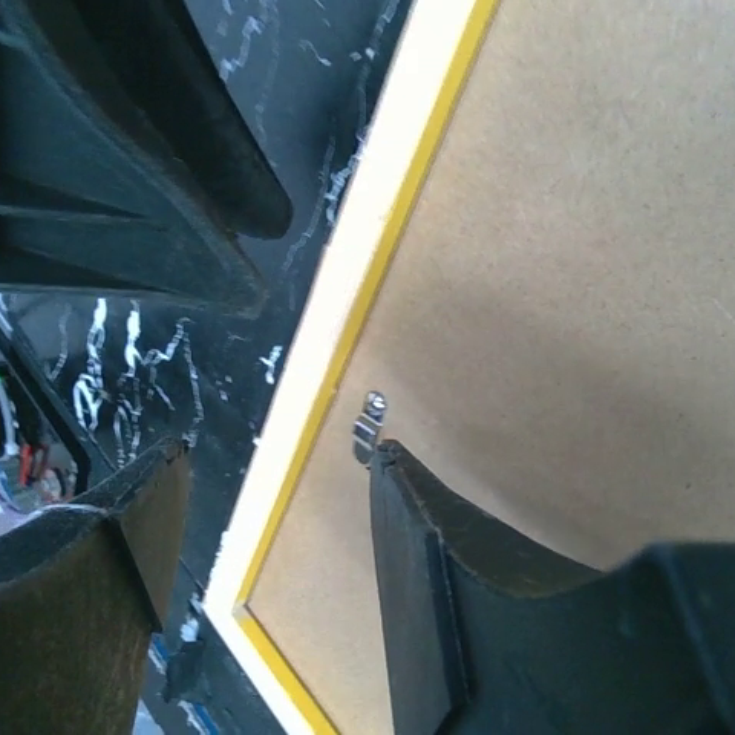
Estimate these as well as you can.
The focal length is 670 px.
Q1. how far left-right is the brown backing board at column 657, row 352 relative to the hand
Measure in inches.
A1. right: 3.0 inches

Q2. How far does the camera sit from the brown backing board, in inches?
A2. 5.2 inches

